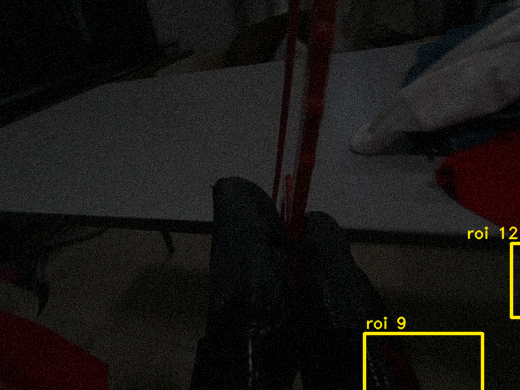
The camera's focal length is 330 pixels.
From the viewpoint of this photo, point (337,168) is 30.9 cm away.
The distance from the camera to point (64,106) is 77.0 cm.
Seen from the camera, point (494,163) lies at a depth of 24.4 cm.
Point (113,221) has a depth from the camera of 30.9 cm.
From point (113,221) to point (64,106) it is 60.7 cm.
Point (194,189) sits 32.4 cm from the camera.
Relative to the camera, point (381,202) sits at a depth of 25.5 cm.
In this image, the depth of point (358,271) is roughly 6.8 cm.
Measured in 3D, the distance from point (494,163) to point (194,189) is 25.1 cm.
